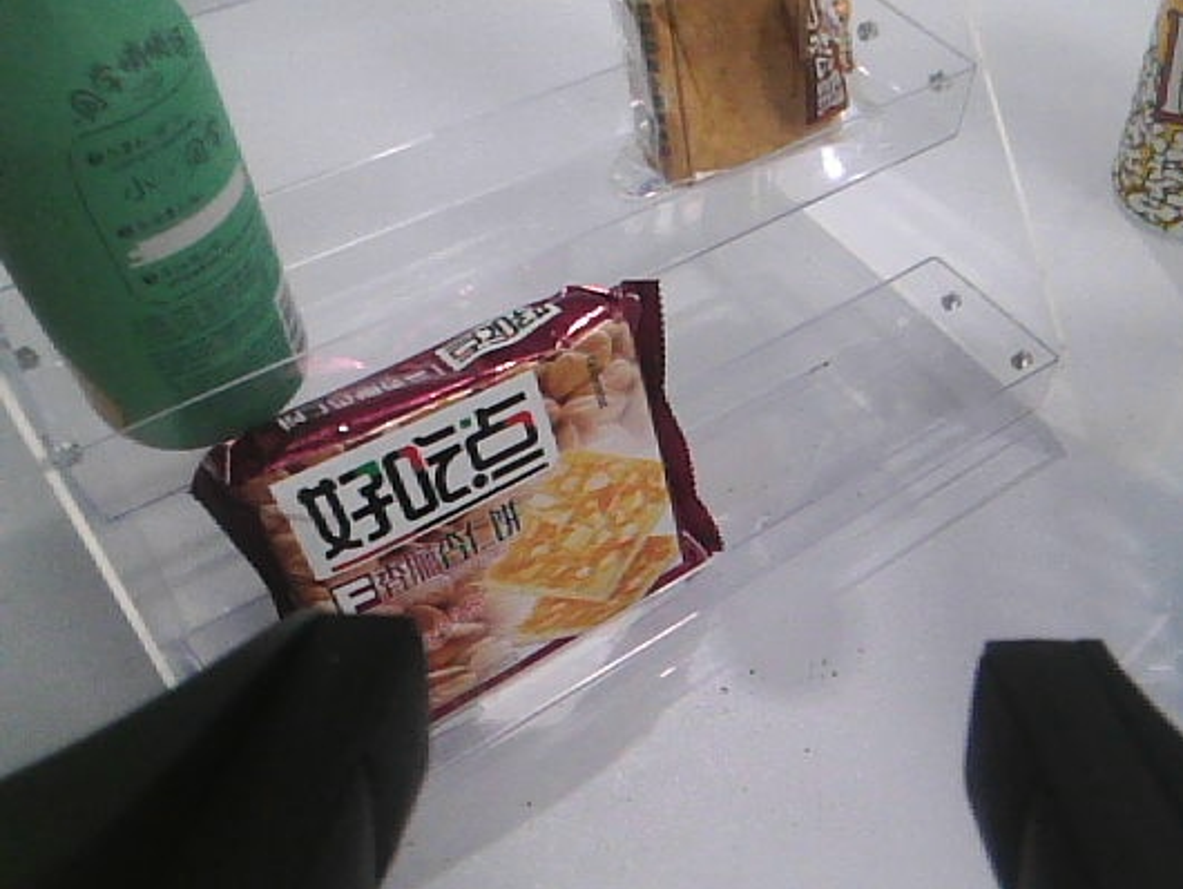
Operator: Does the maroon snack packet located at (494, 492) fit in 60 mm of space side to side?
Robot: No.
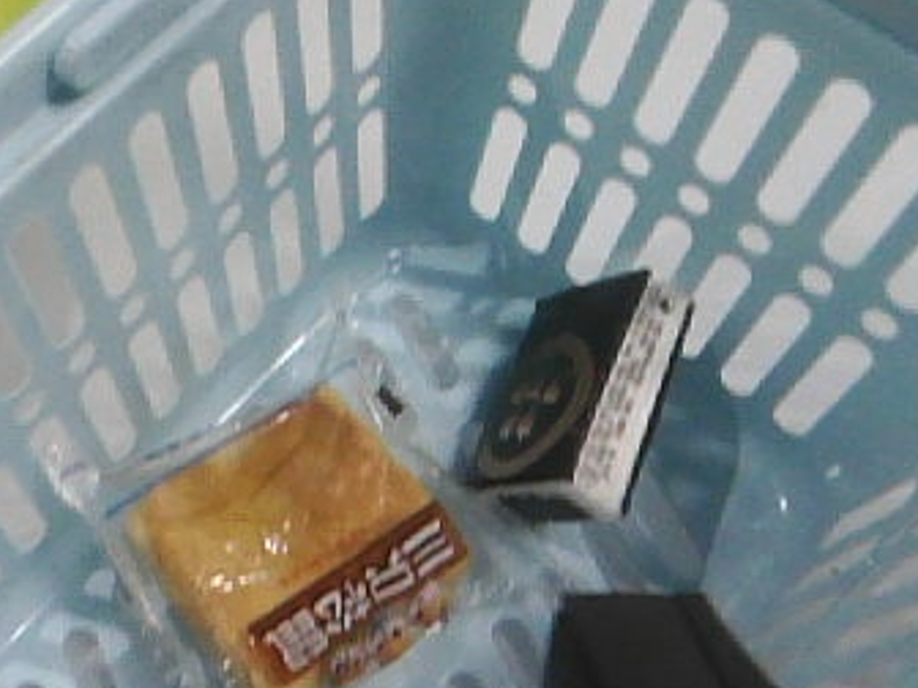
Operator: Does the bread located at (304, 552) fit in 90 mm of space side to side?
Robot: Yes.
